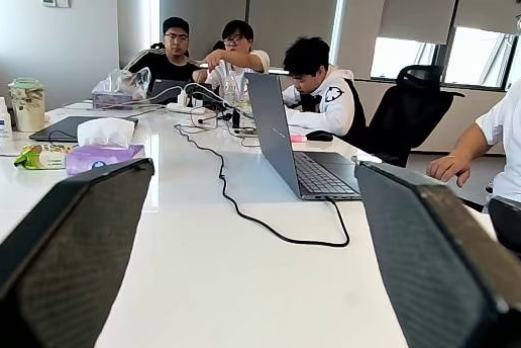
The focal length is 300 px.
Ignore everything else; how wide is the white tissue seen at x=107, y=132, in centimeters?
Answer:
5.5
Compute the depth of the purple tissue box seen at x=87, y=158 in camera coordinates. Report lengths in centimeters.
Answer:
54.6
